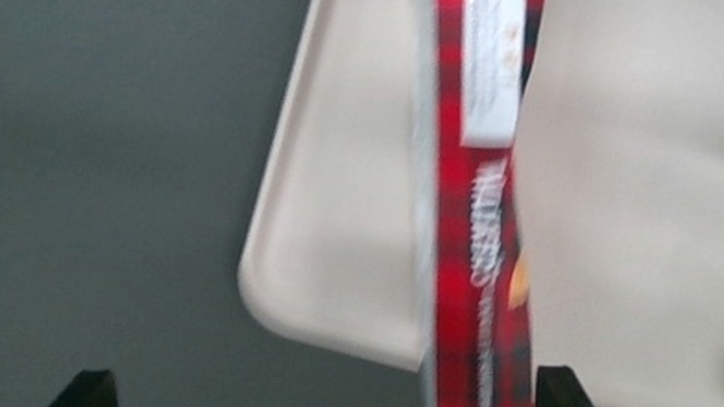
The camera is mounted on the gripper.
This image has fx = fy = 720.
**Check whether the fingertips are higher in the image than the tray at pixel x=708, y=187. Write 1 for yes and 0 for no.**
0

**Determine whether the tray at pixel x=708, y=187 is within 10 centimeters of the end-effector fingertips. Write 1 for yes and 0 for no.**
0

